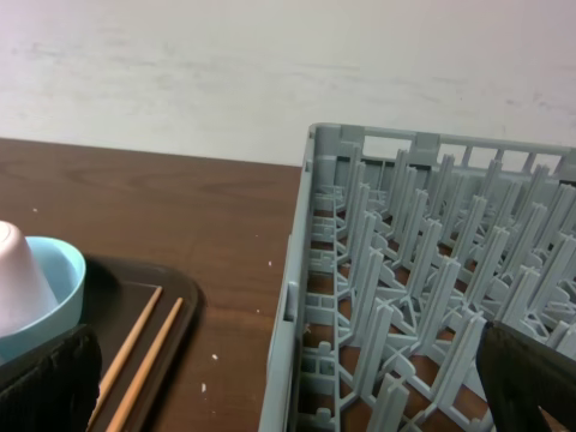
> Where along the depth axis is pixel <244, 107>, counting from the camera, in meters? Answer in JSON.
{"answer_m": 0.58}
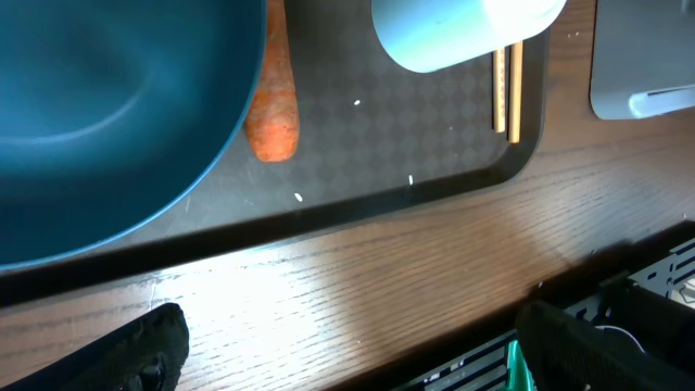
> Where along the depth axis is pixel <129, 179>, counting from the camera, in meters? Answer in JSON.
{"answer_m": 0.16}
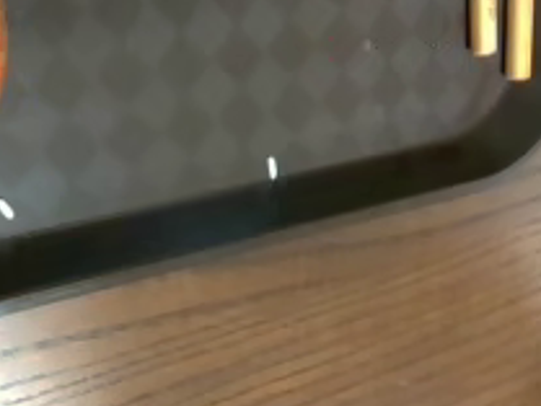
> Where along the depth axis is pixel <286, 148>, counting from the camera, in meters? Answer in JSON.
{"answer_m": 0.26}
